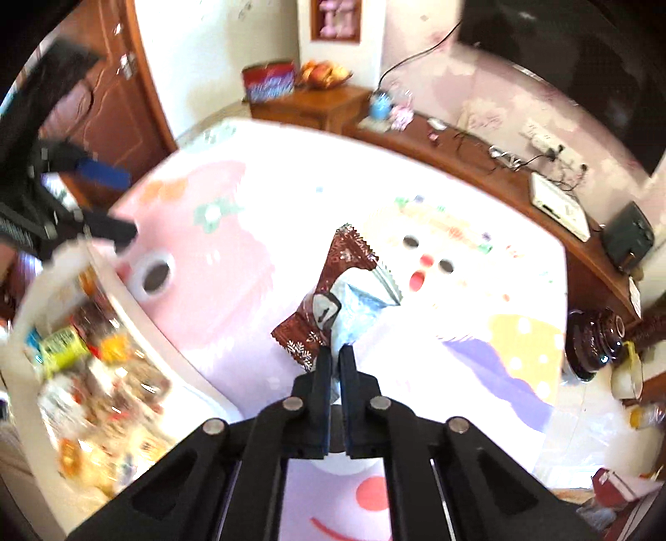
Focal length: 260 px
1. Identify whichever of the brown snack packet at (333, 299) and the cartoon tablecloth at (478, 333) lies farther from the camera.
The cartoon tablecloth
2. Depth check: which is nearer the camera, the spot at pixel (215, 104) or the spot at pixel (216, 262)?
The spot at pixel (216, 262)
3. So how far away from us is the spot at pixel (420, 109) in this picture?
1.016 meters
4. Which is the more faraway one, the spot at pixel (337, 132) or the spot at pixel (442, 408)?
The spot at pixel (337, 132)
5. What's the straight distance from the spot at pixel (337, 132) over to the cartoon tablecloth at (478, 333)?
1.008 meters
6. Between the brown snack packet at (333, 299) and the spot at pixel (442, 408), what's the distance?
0.143 meters
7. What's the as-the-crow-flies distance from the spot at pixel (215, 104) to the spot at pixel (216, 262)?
2.276 meters
